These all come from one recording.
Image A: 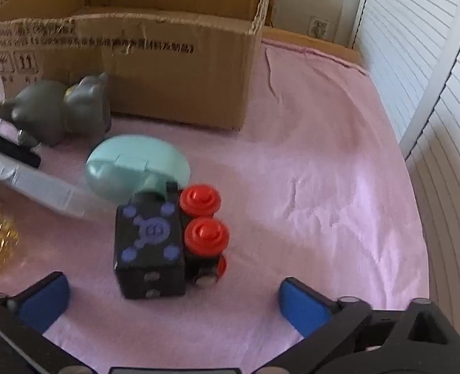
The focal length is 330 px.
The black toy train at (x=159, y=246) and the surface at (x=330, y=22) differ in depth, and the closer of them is the black toy train at (x=159, y=246).
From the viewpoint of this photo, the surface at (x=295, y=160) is 226mm away.
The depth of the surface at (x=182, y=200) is 152mm.
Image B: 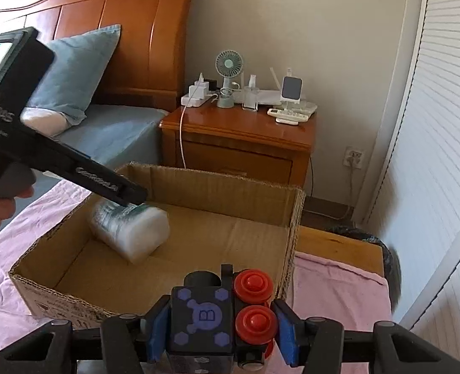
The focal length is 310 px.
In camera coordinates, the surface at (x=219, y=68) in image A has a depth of 196mm.
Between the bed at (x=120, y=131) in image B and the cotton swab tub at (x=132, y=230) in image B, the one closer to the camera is the cotton swab tub.
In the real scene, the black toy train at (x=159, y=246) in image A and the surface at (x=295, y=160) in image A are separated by 127mm, point to point.
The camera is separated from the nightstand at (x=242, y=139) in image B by 917mm.
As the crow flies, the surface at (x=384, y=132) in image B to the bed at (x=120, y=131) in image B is 985mm.
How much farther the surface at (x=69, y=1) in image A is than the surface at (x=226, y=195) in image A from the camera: 152mm.
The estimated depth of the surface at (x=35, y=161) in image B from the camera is 177mm.
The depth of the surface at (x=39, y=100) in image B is 922mm.
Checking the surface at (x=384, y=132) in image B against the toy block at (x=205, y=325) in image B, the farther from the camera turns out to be the surface at (x=384, y=132) in image B.
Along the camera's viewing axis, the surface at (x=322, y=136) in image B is 1252mm out.
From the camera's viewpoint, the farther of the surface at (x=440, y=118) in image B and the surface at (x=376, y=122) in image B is the surface at (x=376, y=122) in image B.
